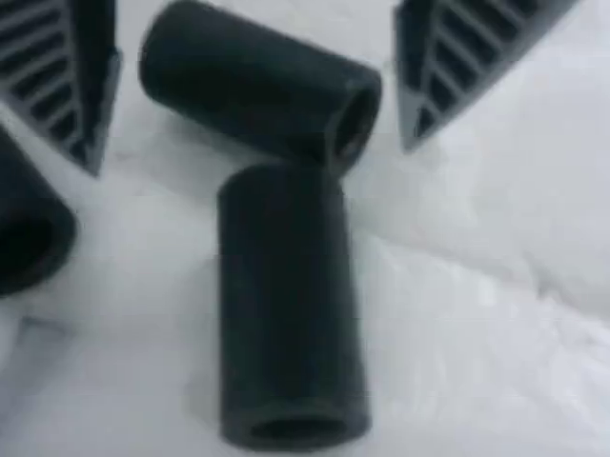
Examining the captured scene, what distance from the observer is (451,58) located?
79 millimetres

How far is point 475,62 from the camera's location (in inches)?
3.04

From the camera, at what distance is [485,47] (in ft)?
0.245

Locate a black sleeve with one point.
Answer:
[258,91]
